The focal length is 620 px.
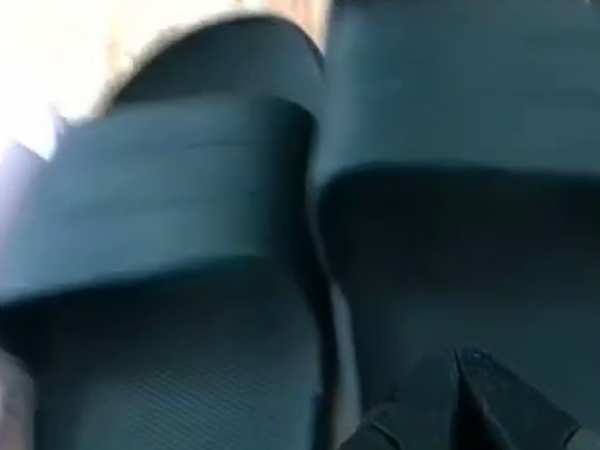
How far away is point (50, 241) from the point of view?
6.97 inches

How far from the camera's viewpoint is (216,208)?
169mm

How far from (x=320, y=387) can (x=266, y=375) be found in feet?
0.051

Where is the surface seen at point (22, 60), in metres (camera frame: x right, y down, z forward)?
(-0.202, -0.120, 0.509)

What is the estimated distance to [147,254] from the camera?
16.5 centimetres

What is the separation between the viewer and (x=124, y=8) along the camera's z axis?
0.510 metres

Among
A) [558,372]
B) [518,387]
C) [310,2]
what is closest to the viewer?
[518,387]

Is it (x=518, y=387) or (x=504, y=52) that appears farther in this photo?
(x=504, y=52)

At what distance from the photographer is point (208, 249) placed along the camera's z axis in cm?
16.2

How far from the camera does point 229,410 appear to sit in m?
0.174

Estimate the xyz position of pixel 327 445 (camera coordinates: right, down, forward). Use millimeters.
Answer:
(8, 59, 164)

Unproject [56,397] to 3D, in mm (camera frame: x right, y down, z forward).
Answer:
(-68, 49, 186)

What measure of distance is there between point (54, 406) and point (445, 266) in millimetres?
117

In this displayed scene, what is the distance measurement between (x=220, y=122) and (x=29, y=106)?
3.58 inches

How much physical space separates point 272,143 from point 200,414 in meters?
0.078

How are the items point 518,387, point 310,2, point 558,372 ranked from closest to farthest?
point 518,387, point 558,372, point 310,2

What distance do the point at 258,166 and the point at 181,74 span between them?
7.1 centimetres

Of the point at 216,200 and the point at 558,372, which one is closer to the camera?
the point at 558,372

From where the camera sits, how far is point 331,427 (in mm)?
166

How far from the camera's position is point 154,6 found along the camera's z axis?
504mm

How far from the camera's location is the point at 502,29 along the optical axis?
6.51 inches

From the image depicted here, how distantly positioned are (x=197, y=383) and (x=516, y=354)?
0.089 m

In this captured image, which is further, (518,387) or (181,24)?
(181,24)
